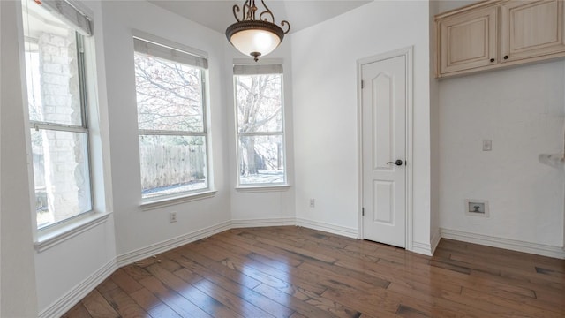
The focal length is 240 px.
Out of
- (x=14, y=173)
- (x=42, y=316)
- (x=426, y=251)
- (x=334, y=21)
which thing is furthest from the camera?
(x=334, y=21)

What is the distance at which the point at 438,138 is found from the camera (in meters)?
2.95

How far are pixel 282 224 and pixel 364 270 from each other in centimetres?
154

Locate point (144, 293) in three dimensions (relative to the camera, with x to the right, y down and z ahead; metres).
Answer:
(-1.16, 1.13, 2.06)

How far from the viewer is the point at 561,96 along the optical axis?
2379 mm

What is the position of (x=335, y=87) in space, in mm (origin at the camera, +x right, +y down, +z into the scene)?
(698, -929, 3203)

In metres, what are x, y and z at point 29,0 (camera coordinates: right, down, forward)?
(-1.80, -1.12, 1.74)

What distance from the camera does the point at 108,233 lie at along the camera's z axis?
2404mm

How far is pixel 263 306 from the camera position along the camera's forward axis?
6.12 feet

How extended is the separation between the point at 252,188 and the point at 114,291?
6.32 ft

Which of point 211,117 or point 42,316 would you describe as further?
point 211,117

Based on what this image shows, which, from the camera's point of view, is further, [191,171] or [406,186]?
[191,171]

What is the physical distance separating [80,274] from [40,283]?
367mm

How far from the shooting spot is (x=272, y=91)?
142 inches

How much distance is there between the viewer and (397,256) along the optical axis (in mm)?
2598

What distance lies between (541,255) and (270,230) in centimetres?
298

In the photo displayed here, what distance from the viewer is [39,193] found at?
1.81m

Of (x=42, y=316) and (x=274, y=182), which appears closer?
(x=42, y=316)

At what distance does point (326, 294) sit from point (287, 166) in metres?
1.94

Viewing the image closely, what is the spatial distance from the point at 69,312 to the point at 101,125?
1561mm

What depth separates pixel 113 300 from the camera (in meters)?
1.97

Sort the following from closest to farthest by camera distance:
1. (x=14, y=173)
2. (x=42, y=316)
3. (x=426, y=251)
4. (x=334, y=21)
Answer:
(x=14, y=173) → (x=42, y=316) → (x=426, y=251) → (x=334, y=21)

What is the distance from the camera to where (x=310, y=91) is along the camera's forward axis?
11.2 feet
